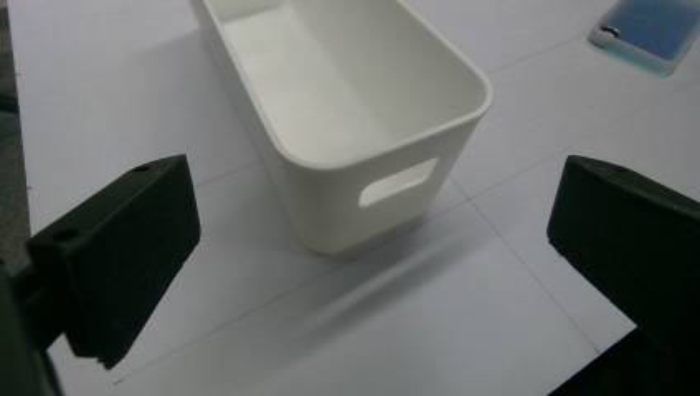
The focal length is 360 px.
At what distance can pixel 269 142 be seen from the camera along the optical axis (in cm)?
13.4

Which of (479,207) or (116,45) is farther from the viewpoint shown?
(116,45)

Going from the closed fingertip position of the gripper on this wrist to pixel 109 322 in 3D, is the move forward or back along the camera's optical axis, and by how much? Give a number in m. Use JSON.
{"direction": "back", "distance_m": 0.047}

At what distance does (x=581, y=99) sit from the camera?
290mm

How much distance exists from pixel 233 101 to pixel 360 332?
0.196 m

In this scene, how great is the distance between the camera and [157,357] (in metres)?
0.179

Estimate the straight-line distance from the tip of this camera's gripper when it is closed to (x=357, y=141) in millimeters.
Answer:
154

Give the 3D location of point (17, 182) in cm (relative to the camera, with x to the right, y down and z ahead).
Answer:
(-95.2, -4.6, 101.7)

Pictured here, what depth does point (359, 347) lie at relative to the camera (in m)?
0.185

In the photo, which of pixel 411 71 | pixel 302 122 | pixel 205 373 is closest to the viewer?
pixel 205 373

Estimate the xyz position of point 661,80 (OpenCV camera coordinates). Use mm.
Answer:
(267, -102, 306)

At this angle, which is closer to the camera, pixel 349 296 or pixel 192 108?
pixel 349 296

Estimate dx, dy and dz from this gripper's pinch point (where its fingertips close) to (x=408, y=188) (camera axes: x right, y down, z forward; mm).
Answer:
(24, 0, 69)

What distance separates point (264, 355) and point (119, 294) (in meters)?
0.134

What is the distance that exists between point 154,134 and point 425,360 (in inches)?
9.19

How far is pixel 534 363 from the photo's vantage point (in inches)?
7.22

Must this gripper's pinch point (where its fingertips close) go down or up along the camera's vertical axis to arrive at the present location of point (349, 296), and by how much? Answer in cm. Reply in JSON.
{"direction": "down", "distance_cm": 5.9}

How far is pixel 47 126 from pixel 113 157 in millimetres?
64

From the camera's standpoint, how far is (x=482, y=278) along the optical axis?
8.15 inches

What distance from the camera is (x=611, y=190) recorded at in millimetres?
74

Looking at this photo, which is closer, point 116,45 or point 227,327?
point 227,327

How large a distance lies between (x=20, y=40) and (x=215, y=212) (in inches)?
10.30

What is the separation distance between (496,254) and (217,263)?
0.165 m

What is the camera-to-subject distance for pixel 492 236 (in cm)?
22.1

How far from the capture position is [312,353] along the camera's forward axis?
18.2 cm

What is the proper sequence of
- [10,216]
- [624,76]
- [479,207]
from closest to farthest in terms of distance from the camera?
[479,207] < [624,76] < [10,216]

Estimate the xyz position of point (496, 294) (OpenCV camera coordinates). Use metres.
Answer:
(0.083, 0.054, 0.202)
